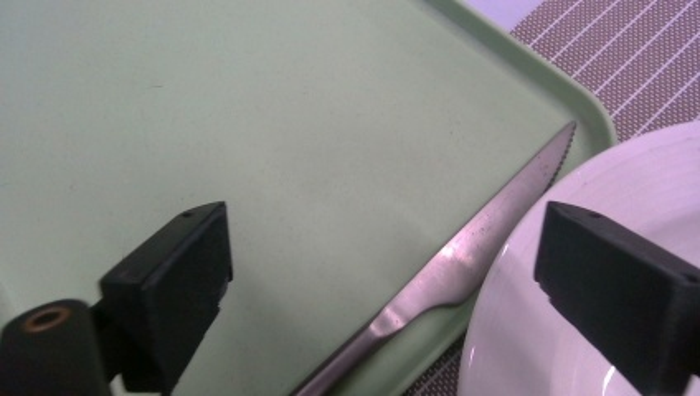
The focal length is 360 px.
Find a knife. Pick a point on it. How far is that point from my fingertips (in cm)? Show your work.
Where the fingertips would meet: at (377, 218), depth ≈ 11.2 cm
Knife: at (461, 273), depth ≈ 15.0 cm
Forward = object depth − fingertip depth = 15.0 − 11.2 = 3.8 cm
Right of the fingertips ≈ 3.8 cm
Down from the fingertips ≈ 2.5 cm
Distance = √(forward² + right² + down²) = √(3.8² + 3.8² + 2.5²) = 5.9 cm
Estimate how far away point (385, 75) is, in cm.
18.3
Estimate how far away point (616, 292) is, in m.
0.070
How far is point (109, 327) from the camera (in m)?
0.061
